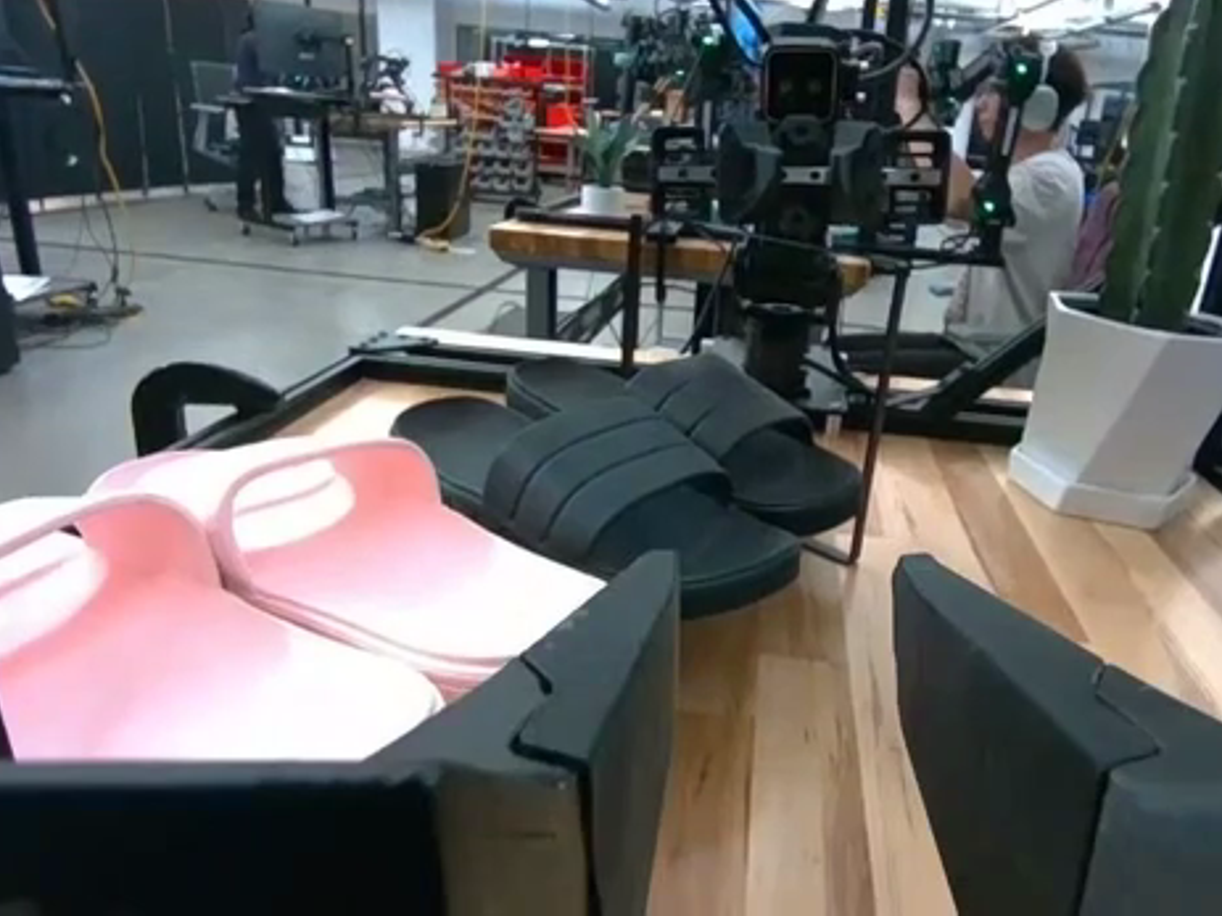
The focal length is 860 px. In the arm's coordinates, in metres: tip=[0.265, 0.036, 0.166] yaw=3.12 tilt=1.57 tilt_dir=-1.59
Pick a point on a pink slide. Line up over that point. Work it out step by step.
Pink slide: pixel (341, 547)
Going straight down, the gripper lands: below the image
Gap right in the image ~ -0.150 m
Gap up in the image ~ 0.202 m
Image right, in the arm's axes = (cos(yaw), sin(yaw)) = (cos(3.12), sin(3.12)) = (-1.000, 0.022)
Image up, in the arm's axes = (-sin(yaw), cos(yaw)) = (-0.022, -1.000)
Move = gap right * image right + gap up * image up = -0.150 * (-1.000, 0.022) + 0.202 * (-0.022, -1.000) = (0.146, -0.205) m
Target = tip + move = (0.265, 0.036) + (0.146, -0.205) = (0.411, -0.169) m
Length of the move = sqrt(0.146**2 + (-0.205)**2) = 0.252 m
Lined up already (within 0.02 m)? 0.252 >= 0.02, so no
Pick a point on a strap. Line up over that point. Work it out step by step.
Strap: pixel (600, 455)
Going straight down, the gripper lands: below the image
Gap right in the image ~ -0.059 m
Gap up in the image ~ 0.261 m
Image right, in the arm's axes = (cos(yaw), sin(yaw)) = (cos(3.12), sin(3.12)) = (-1.000, 0.022)
Image up, in the arm's axes = (-sin(yaw), cos(yaw)) = (-0.022, -1.000)
Move = gap right * image right + gap up * image up = -0.059 * (-1.000, 0.022) + 0.261 * (-0.022, -1.000) = (0.053, -0.262) m
Target = tip + move = (0.265, 0.036) + (0.053, -0.262) = (0.318, -0.226) m
Length of the move = sqrt(0.053**2 + (-0.262)**2) = 0.267 m
Lined up already (within 0.02 m)? 0.267 >= 0.02, so no
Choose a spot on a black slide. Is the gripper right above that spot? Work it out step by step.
Black slide: pixel (795, 479)
Going straight down, the gripper lands: below the image
Gap right in the image ~ 0.036 m
Gap up in the image ~ 0.319 m
Image right, in the arm's axes = (cos(yaw), sin(yaw)) = (cos(3.12), sin(3.12)) = (-1.000, 0.022)
Image up, in the arm's axes = (-sin(yaw), cos(yaw)) = (-0.022, -1.000)
Move = gap right * image right + gap up * image up = 0.036 * (-1.000, 0.022) + 0.319 * (-0.022, -1.000) = (-0.043, -0.318) m
Target = tip + move = (0.265, 0.036) + (-0.043, -0.318) = (0.222, -0.282) m
Length of the move = sqrt((-0.043)**2 + (-0.318)**2) = 0.321 m
Lined up (within 0.02 m)? 0.321 >= 0.02, so no
